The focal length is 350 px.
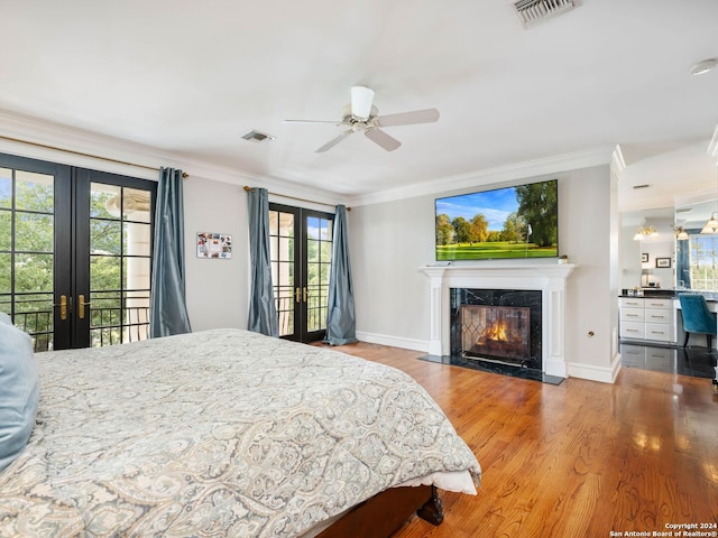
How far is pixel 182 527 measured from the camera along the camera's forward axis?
867 millimetres

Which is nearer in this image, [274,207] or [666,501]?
[666,501]

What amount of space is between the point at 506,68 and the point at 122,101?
2.85 meters

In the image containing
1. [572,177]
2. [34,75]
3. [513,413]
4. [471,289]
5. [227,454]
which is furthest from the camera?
[471,289]

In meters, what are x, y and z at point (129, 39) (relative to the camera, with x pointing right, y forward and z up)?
(-1.33, 2.00, 1.33)

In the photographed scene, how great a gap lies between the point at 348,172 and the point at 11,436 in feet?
13.7

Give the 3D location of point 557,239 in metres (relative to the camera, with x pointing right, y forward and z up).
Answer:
(2.34, 4.09, 0.35)

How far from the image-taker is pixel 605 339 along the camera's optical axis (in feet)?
12.4

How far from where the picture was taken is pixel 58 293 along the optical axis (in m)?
3.16

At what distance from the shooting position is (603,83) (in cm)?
245

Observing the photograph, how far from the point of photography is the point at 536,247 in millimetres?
4230

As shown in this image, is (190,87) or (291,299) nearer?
(190,87)

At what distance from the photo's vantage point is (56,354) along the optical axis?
7.13 feet

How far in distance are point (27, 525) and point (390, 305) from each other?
507 cm

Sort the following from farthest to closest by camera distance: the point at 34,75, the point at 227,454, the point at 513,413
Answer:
1. the point at 513,413
2. the point at 34,75
3. the point at 227,454

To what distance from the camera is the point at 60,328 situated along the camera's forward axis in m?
3.15

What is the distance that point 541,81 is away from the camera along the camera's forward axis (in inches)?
95.4

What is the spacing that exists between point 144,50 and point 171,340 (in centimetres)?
188

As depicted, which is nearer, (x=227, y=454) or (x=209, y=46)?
(x=227, y=454)

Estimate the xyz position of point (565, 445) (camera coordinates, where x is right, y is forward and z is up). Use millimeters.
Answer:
(1449, 2418, -1237)

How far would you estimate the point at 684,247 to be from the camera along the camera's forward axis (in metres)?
5.71

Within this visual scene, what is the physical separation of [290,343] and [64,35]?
2.24 meters

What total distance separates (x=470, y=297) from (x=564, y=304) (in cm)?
112
